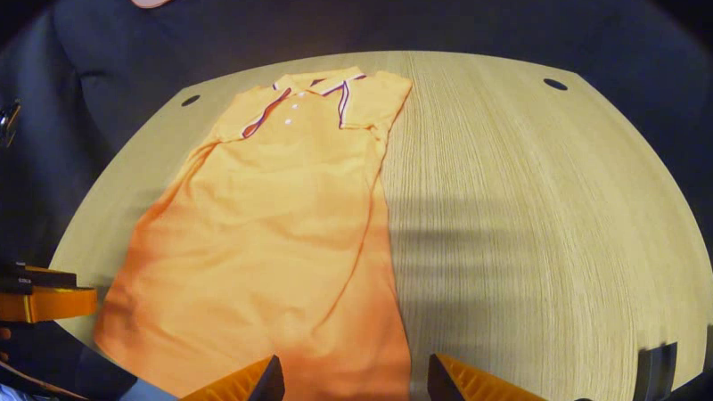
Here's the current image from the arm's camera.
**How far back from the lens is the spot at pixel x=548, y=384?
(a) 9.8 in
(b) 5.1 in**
b

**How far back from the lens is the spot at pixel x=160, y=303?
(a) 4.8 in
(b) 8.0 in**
b

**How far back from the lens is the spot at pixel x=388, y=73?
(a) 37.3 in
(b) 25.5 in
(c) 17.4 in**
c

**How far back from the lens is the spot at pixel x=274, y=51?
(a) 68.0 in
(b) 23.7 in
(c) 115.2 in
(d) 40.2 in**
b

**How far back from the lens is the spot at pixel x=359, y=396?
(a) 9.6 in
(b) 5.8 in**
b

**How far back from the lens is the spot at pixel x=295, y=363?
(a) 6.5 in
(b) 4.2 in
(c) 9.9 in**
a

